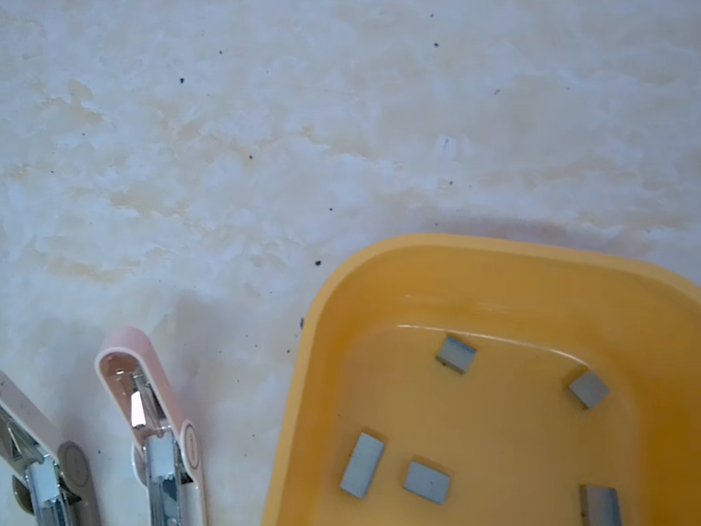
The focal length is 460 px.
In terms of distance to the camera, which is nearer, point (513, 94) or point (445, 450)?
point (445, 450)

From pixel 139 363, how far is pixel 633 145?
0.293 metres

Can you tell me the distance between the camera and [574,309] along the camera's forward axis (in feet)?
0.745

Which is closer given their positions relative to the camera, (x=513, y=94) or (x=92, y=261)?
(x=92, y=261)

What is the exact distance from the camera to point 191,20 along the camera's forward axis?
0.355 m

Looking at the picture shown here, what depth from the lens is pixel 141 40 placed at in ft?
1.139

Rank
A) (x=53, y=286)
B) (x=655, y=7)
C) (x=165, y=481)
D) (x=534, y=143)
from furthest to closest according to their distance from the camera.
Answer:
1. (x=655, y=7)
2. (x=534, y=143)
3. (x=53, y=286)
4. (x=165, y=481)

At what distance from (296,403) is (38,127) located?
291 mm

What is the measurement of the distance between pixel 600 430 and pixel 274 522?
0.162 m

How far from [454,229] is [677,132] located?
13.6 cm

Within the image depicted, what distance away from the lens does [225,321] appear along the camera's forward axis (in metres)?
0.254

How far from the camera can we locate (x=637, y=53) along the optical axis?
1.092 feet

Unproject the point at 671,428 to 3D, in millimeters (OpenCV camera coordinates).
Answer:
(134, 68, 219)

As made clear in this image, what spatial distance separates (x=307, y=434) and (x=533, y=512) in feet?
0.361

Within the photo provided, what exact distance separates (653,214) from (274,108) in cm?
22.7

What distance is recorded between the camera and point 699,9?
0.347 metres

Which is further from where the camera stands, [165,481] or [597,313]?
[597,313]

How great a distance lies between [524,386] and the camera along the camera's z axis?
0.240 meters

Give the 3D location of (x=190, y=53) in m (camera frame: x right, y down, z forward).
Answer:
(-0.120, -0.143, 0.341)

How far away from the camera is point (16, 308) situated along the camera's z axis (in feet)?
0.833

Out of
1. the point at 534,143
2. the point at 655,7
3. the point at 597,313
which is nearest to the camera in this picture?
the point at 597,313

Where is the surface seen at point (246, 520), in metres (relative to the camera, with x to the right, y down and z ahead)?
(-0.051, 0.118, 0.209)

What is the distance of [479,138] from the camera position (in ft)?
1.007
